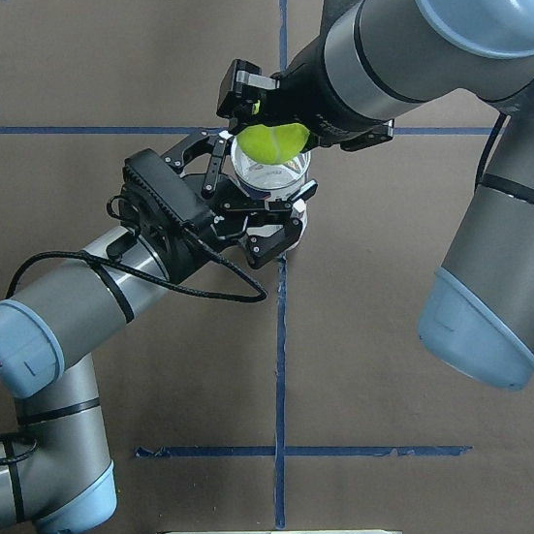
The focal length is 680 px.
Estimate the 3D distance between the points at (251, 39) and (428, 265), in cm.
39.6
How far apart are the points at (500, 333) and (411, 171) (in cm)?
52.5
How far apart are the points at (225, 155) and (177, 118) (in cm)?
27.9
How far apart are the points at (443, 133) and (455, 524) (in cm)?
47.3
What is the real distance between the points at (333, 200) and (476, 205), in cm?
46.9
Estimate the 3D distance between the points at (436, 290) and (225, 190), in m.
0.291
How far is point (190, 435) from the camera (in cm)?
76.1
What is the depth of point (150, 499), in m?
0.738
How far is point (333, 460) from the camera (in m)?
0.752
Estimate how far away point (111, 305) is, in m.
0.556
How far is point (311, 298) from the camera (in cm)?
81.9
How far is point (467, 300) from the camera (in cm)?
38.2
